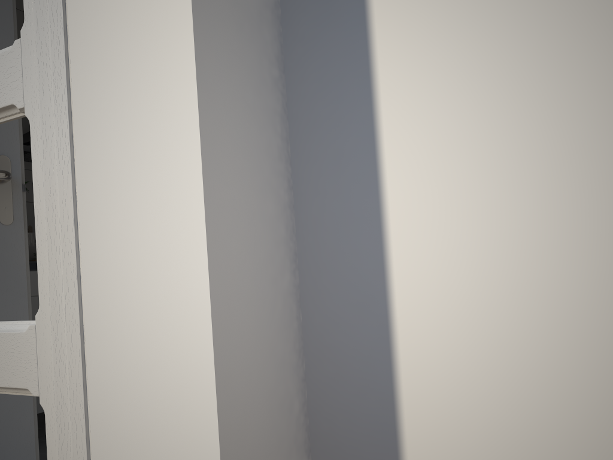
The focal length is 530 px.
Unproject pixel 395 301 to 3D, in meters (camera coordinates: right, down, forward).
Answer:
(0.12, 0.07, 0.70)

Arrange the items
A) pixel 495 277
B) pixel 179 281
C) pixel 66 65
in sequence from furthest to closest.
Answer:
pixel 66 65 → pixel 495 277 → pixel 179 281

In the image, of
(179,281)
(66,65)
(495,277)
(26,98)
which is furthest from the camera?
(26,98)

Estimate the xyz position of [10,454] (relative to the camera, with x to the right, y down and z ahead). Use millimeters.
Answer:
(-903, 622, 1618)

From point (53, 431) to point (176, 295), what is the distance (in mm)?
359

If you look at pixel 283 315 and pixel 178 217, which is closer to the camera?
pixel 178 217

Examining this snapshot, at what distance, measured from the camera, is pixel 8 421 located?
162 cm

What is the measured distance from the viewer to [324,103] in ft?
2.46

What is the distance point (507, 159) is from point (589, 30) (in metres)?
0.16

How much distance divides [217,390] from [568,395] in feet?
1.31

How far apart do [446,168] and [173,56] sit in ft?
1.17

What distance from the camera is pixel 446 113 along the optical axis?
67 cm

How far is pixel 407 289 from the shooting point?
27.3 inches

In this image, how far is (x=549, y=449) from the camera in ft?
2.02

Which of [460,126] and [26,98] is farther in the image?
[26,98]

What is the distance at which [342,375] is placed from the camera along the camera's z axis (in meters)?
0.74

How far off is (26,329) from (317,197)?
0.49 metres

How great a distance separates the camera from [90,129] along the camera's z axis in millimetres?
668

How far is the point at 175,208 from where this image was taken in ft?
1.98

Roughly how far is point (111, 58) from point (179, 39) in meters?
0.11

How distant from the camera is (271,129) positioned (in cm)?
73

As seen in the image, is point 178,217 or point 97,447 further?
point 97,447

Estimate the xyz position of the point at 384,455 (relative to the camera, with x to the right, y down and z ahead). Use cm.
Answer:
(10, 27, 71)
